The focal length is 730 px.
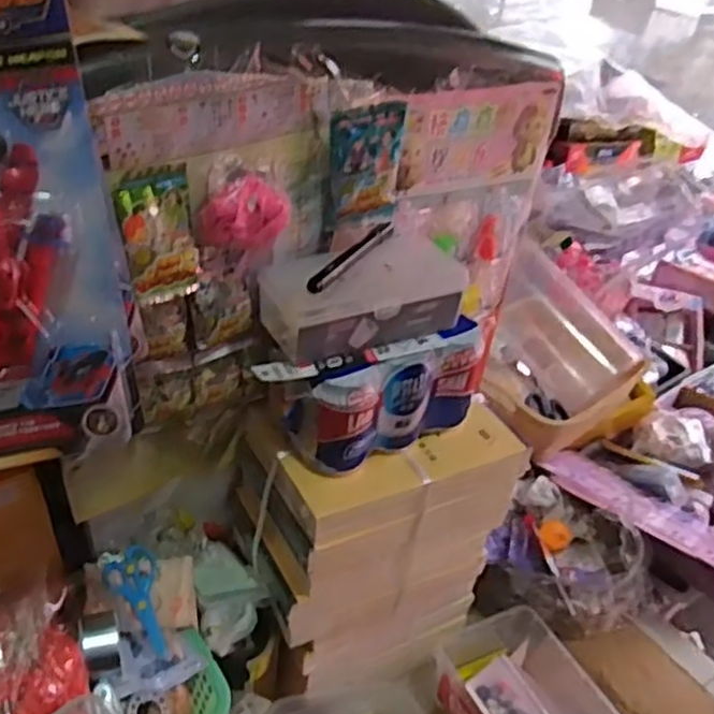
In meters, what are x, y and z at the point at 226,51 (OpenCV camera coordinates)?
(-0.110, -0.238, 0.587)

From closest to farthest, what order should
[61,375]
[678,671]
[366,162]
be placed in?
[61,375]
[366,162]
[678,671]

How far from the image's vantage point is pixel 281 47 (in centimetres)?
61.2

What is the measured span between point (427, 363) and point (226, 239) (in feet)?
0.721

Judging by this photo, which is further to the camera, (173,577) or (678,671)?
(678,671)

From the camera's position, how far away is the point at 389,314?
26.23 inches

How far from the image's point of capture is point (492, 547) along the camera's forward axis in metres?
0.979

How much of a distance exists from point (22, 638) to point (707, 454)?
101.3 cm

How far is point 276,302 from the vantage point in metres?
0.665

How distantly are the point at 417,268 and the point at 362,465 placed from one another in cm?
19.6

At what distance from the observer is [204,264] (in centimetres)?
64.0

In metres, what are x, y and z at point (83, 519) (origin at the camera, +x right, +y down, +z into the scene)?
(-0.290, 0.171, 0.710)

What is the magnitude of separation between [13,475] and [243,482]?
10.74 inches

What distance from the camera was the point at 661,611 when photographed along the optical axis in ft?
3.672

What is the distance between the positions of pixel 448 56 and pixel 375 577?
61.8cm

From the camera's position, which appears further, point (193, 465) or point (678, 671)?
point (678, 671)

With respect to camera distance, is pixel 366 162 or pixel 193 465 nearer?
pixel 366 162

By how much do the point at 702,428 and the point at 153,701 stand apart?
0.924 metres

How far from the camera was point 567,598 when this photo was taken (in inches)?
38.81

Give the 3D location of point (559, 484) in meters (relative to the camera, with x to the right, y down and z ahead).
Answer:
(0.262, 0.179, 1.032)

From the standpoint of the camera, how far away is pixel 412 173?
73.9 cm

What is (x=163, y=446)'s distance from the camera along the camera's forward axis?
0.729 metres

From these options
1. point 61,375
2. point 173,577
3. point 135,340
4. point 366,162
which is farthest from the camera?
point 173,577
